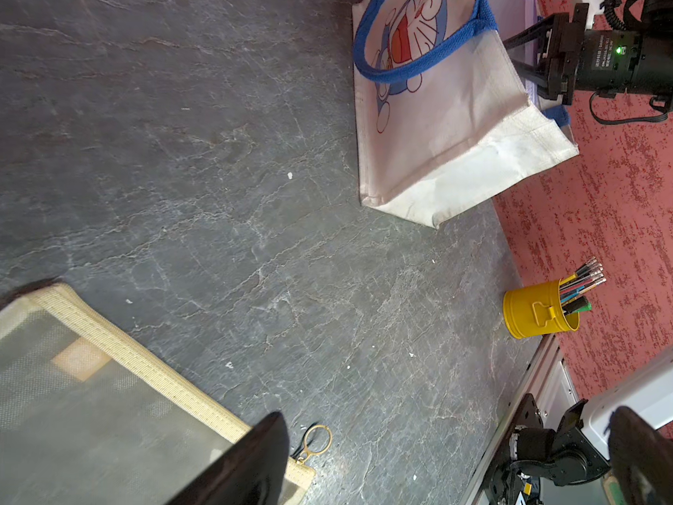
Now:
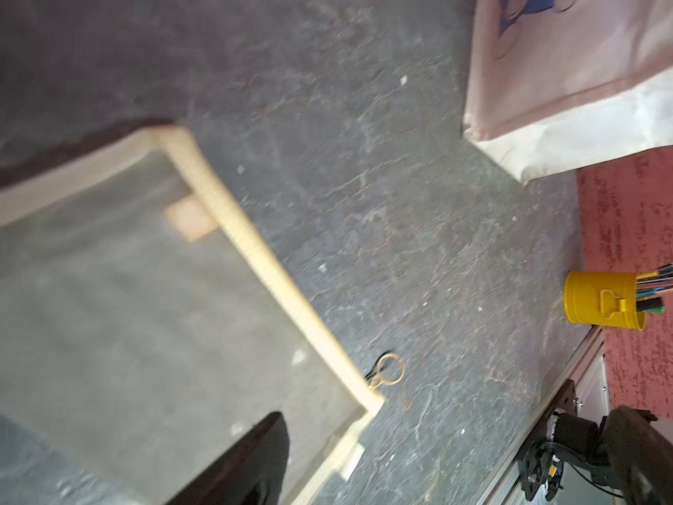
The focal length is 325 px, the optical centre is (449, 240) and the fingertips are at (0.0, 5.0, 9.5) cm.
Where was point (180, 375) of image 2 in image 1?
out of view
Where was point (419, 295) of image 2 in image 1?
[341, 360]
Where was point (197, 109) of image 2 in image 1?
[77, 262]
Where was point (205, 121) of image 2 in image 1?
[87, 270]
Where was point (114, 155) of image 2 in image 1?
out of view
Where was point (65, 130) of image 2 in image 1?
out of view
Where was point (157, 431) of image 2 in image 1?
out of view
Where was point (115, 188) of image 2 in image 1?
out of view
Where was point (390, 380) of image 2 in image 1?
[319, 450]
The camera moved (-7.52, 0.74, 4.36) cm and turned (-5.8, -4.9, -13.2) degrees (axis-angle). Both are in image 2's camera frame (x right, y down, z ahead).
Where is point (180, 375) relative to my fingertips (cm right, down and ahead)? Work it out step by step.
In image 1: out of view, so can't triangulate
Depth by eye: about 17.6 cm
Right of the camera: about -14.6 cm
Down from the camera: about 6.9 cm
Offset = (right, down, depth) - fingertips = (-14.6, 6.9, 17.6) - (0.0, 5.0, 9.5) = (-14.6, 1.9, 8.1) cm
Between the fingers? no
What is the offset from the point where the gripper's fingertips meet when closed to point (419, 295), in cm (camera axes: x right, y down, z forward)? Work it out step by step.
In image 1: (341, 360)
Lens distortion: small
Corrected for the turn = (341, 360) rotated by (5.8, 4.9, 13.2) degrees = (354, 299)
Shift in x = 354 - 419 = -65 px
Pixels from centre = 354 - 449 = -95 px
Depth = (focal length * move right - pixels from centre * move ahead) / shift = (325 * (-7.52) - (-95) * 4.36) / (-65) = (-2444 - (-414.2)) / (-65) = -2029.8 / (-65) = 31.2 cm
Right of the camera: about -2.9 cm
Down from the camera: about 4.9 cm
Offset = (right, down, depth) - fingertips = (-2.9, 4.9, 31.2) - (0.0, 5.0, 9.5) = (-2.9, -0.1, 21.7) cm
Between the fingers? no
